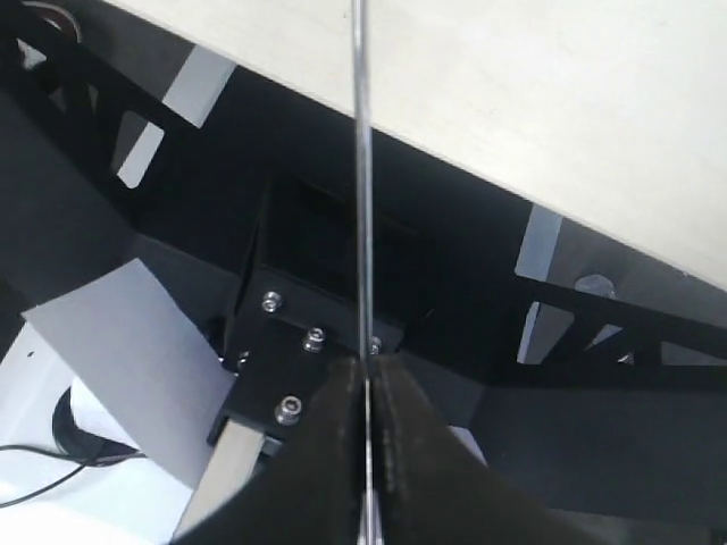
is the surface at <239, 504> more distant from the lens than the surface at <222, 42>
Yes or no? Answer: No.
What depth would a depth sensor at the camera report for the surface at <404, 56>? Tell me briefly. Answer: The camera is 0.220 m from the surface at <404, 56>.
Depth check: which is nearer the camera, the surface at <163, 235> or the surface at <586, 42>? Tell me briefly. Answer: Going with the surface at <586, 42>.
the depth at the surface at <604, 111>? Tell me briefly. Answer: It's about 0.219 m away.
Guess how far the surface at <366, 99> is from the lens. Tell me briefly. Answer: Roughly 0.228 m.
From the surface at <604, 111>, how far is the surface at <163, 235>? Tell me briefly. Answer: About 0.278 m apart.
